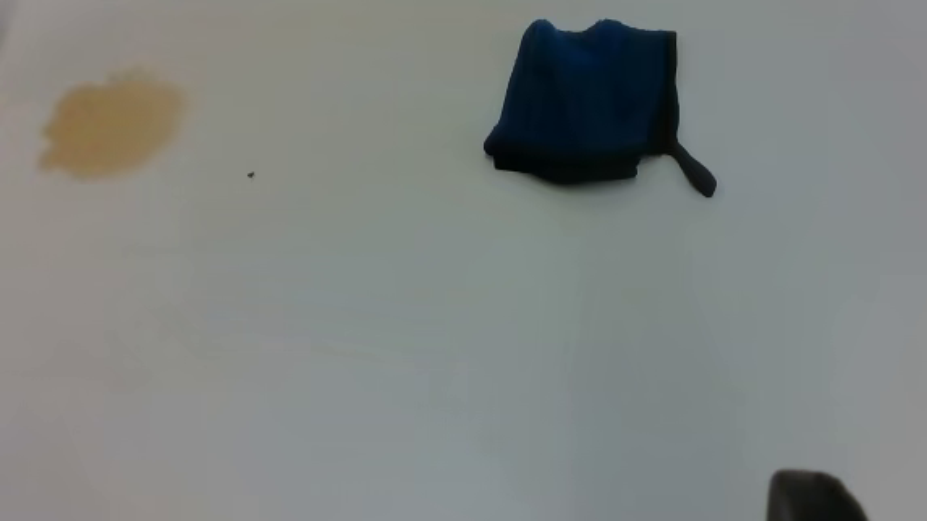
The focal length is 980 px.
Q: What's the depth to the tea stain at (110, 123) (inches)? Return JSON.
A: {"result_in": 24.0}
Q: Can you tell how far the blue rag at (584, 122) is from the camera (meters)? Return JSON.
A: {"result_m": 0.590}
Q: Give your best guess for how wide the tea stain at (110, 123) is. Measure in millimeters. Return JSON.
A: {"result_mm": 88}
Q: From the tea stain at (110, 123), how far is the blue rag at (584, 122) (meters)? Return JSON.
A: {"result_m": 0.291}
